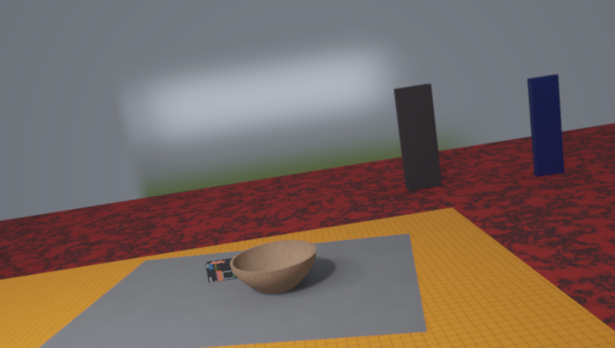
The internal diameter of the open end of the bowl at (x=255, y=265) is 14.9 centimetres.
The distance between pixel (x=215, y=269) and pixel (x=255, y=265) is 8.7 centimetres.
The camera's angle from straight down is 80 deg.
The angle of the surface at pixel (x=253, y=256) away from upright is 24 deg.
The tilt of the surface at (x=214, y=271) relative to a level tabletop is 90 deg.
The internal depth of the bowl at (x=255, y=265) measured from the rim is 5.6 centimetres.
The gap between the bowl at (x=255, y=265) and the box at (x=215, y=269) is 3.2 centimetres.
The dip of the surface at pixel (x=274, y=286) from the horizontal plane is 49 deg.
